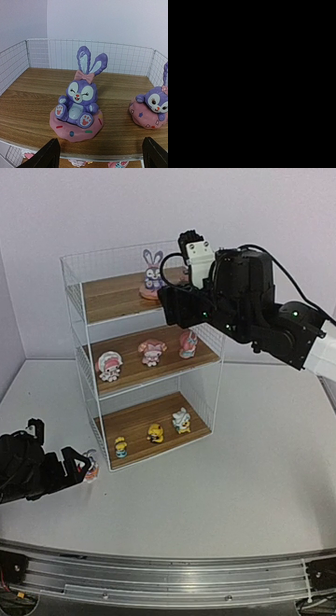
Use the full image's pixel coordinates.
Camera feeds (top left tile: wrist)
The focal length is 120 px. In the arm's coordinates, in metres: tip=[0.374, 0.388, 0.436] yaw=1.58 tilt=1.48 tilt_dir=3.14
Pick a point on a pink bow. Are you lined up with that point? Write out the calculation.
Pink bow: pixel (81, 76)
Going straight down, the gripper lands at: (98, 157)
Error right in the picture ≈ -0.023 m
Error up in the picture ≈ 0.065 m
Picture right, in the arm's axes = (cos(yaw), sin(yaw)) = (cos(1.58), sin(1.58)) = (-0.009, 1.000)
Picture up, in the arm's axes = (-sin(yaw), cos(yaw)) = (-1.000, -0.009)
Move = error right × picture right + error up × picture up = -0.023 × (-0.009, 1.000) + 0.065 × (-1.000, -0.009) = (-0.065, -0.024) m
Goal = tip + move = (0.374, 0.388) + (-0.065, -0.024) = (0.309, 0.364) m
Distance to move = √((-0.065)² + (-0.024)²) = 0.069 m
Lined up (within 0.02 m)? 0.069 ≥ 0.02, so no
